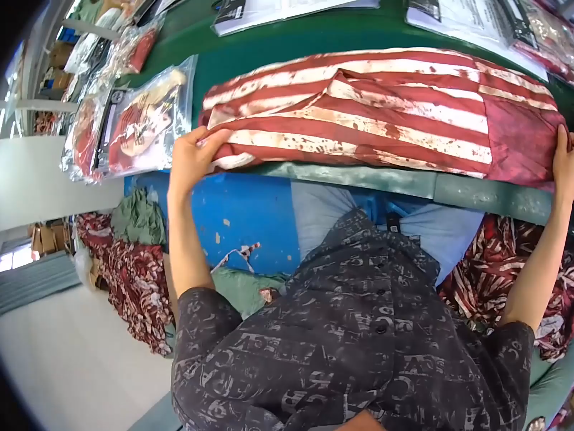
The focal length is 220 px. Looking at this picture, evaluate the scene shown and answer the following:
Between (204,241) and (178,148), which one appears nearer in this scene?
(178,148)

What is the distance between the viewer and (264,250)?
1.304 meters

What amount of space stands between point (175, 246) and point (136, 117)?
0.419 meters

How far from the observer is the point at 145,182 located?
67.97 inches

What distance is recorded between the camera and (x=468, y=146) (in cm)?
22.2

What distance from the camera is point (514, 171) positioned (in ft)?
0.656

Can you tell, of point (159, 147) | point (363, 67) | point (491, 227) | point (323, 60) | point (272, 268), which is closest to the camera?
point (363, 67)

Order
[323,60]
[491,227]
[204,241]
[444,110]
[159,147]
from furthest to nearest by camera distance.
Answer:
[204,241] → [491,227] → [159,147] → [323,60] → [444,110]

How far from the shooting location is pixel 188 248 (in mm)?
364

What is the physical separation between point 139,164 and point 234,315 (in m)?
0.554

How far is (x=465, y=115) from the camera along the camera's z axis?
0.212 metres

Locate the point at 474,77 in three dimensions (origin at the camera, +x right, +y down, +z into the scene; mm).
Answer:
(290, -229, 205)

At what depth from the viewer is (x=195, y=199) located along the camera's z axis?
1.511 metres

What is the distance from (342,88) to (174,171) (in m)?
0.284

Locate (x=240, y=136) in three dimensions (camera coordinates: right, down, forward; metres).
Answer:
(-0.077, -0.126, 0.335)

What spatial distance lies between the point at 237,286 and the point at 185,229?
942 mm

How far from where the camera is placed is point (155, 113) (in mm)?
466

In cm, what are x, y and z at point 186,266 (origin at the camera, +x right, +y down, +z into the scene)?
(-17.9, 8.8, 35.8)

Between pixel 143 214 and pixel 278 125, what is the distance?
1884 millimetres

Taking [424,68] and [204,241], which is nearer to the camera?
[424,68]

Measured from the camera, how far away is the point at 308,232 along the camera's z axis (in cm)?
56.0

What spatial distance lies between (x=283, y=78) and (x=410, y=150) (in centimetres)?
24.6

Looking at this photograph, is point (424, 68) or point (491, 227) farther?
point (491, 227)
